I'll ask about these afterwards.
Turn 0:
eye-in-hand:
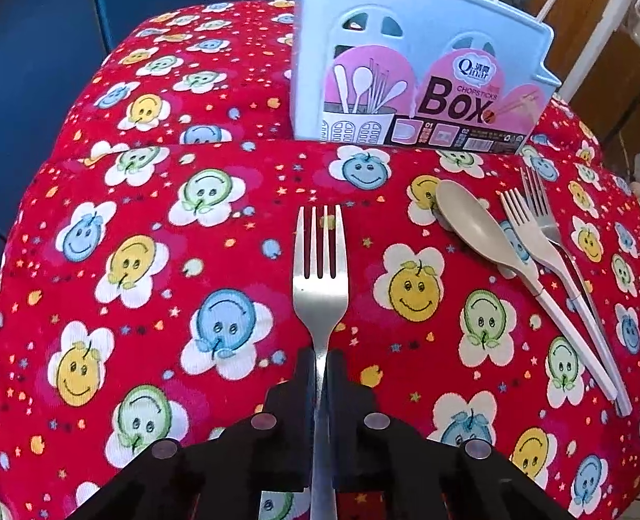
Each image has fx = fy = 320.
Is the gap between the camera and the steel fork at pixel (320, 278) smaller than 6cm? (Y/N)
N.
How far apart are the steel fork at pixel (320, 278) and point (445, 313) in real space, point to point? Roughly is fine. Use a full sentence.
As the crow flies, the steel fork at pixel (320, 278) to point (445, 313) is 6cm.
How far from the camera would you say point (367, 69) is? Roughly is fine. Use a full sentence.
In this image, the depth of point (367, 69) is roughly 15cm.
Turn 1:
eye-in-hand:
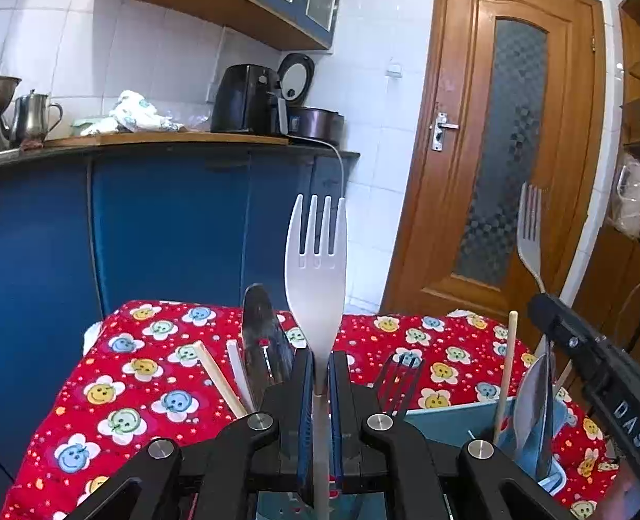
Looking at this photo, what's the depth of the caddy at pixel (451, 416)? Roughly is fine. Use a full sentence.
From where the picture was taken, the caddy at pixel (451, 416) is about 15cm away.
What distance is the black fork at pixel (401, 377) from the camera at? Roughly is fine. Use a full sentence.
The estimated depth of the black fork at pixel (401, 377) from the camera is 31cm.
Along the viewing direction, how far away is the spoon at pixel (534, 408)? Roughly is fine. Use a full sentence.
In camera coordinates, the spoon at pixel (534, 408) has a depth of 15cm.
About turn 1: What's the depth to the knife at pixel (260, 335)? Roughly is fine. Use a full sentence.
The range from the camera to the knife at pixel (260, 335) is 12cm.
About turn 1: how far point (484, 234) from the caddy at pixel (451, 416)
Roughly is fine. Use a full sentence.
The actual distance between point (484, 234) and the caddy at pixel (451, 416) is close to 137cm.
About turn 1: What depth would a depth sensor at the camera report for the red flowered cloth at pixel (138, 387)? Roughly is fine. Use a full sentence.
The red flowered cloth at pixel (138, 387) appears at a camera distance of 24cm.
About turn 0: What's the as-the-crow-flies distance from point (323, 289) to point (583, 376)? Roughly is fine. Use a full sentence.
The real-world distance between point (323, 289) and point (583, 376) is approximately 15cm.
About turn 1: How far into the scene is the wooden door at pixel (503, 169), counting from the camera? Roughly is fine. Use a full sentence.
The wooden door at pixel (503, 169) appears at a camera distance of 121cm.
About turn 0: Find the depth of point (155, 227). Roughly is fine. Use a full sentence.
Point (155, 227) lies at roughly 15cm from the camera.
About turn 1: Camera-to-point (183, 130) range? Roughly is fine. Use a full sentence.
The distance between the lens and point (183, 130) is 58cm.
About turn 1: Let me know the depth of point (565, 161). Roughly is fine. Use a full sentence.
The picture puts point (565, 161) at a depth of 106cm.
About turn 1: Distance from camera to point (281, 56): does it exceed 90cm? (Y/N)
Y.
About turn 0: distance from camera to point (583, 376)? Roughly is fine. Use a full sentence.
The depth of point (583, 376) is 13cm.
